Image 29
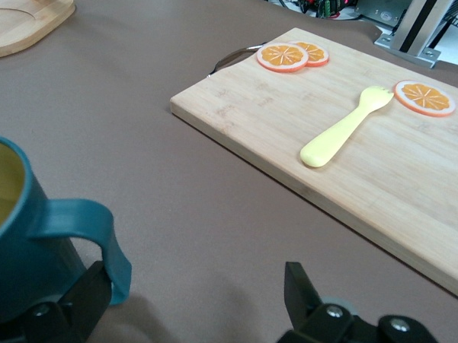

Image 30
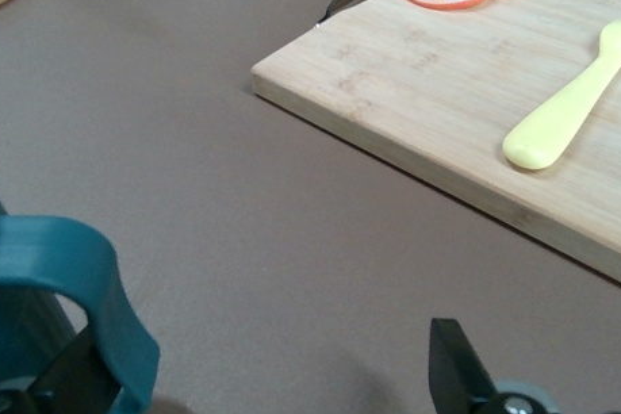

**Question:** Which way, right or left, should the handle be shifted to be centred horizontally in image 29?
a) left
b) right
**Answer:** a

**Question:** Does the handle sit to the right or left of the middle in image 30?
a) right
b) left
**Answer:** a

